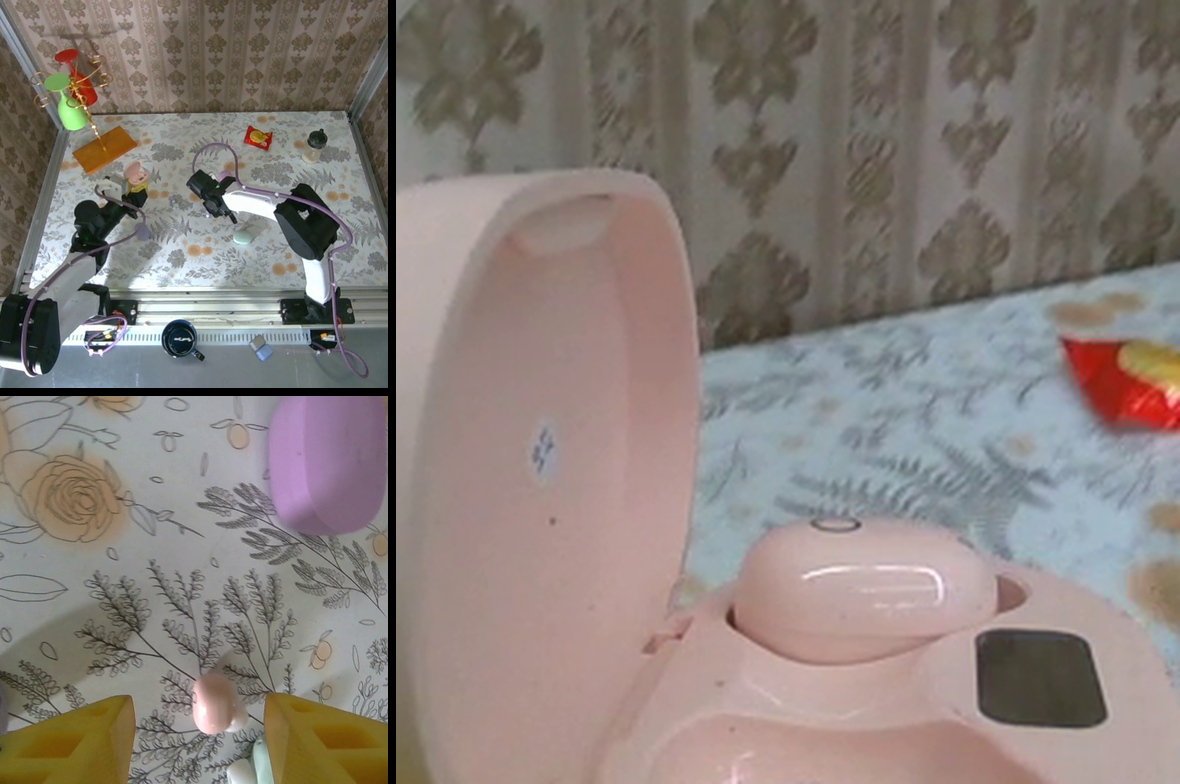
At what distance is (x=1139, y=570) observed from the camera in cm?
45.6

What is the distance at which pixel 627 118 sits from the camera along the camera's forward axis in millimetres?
561

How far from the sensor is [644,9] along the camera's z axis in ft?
1.779

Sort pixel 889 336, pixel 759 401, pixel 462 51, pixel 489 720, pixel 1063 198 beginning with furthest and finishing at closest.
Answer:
pixel 1063 198
pixel 889 336
pixel 759 401
pixel 462 51
pixel 489 720

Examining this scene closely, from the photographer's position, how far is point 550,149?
55.0cm

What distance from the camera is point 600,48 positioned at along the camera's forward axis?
0.541m

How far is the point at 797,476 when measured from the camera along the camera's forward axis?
20.24 inches

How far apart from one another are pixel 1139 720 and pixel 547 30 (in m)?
0.507

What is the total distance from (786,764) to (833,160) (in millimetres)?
572

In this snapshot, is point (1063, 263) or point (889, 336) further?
point (1063, 263)

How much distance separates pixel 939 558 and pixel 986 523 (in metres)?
0.405

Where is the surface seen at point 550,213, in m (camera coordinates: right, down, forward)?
(-0.015, -0.011, 0.074)

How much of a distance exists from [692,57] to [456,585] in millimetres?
527

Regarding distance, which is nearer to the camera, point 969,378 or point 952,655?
point 952,655

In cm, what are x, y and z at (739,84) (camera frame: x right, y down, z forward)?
(-2.4, -15.4, 57.9)

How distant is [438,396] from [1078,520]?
459mm

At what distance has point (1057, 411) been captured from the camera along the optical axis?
1.883 feet

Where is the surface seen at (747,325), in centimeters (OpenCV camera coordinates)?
(-2.1, -3.7, 64.2)

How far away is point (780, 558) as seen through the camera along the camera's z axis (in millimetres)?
87

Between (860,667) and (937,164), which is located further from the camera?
(937,164)

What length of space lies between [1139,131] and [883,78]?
0.202m

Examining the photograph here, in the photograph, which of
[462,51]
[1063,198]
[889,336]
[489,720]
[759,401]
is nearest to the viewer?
[489,720]

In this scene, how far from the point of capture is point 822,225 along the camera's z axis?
0.637 m
